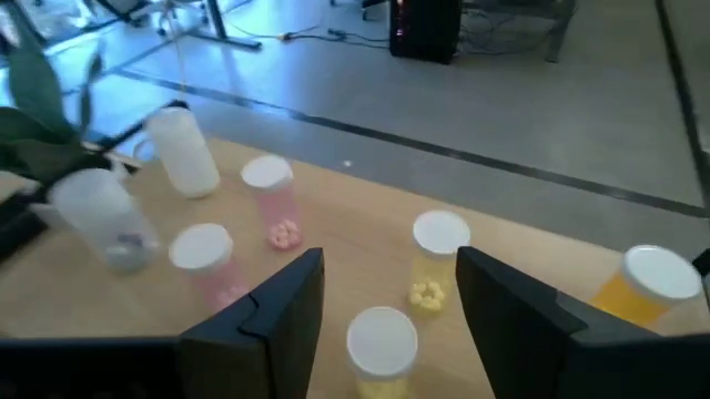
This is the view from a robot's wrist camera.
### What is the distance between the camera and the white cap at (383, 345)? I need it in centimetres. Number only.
12.9

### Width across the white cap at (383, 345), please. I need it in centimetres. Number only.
2.6

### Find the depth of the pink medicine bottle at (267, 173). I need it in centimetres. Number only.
19.8

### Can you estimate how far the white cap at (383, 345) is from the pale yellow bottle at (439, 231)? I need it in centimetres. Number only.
6.0

